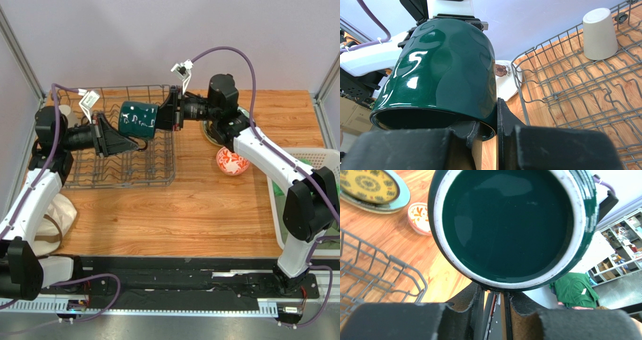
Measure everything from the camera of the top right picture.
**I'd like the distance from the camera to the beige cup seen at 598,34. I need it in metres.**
About 0.405 metres.

